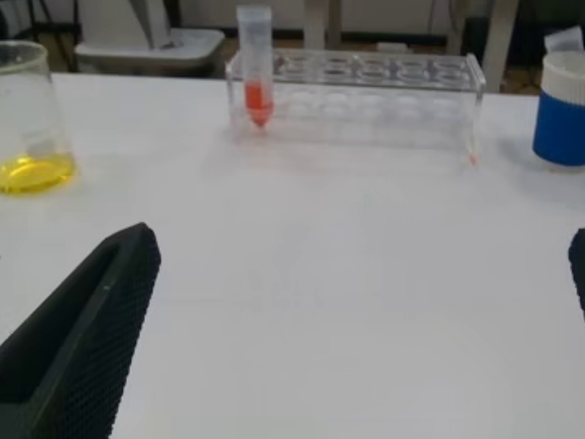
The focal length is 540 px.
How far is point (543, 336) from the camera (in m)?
0.333
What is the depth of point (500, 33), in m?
1.696
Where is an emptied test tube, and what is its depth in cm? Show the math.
Position in the image: (253, 15)
Opposite edges: (253, 5), (258, 125)
Span in pixels = sqrt((258 - 253)^2 + (125 - 5)^2) = 120 px
Actual span ≈ 10.7 cm
Depth = focal length * actual span / span in pixels = 540 * 10.7 / 120 = 48.1 cm
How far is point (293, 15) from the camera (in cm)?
332.6
